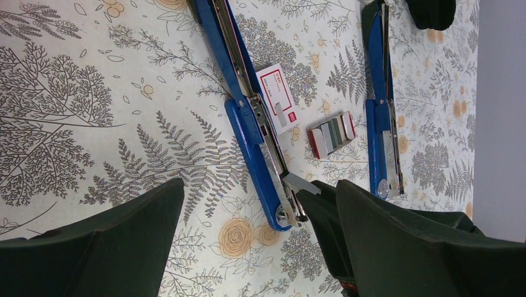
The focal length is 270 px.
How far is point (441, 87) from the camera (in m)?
0.529
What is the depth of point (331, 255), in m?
0.233
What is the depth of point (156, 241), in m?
0.112
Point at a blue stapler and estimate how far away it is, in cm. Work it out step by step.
Position in the image: (382, 136)
Edges: (366, 100), (393, 98)
Size in the image = sqrt((393 - 366)^2 + (100 - 98)^2) = 27 px
Actual size ≈ 3.7 cm
Depth = focal length * actual size / size in the image = 270 * 3.7 / 27 = 37.0 cm
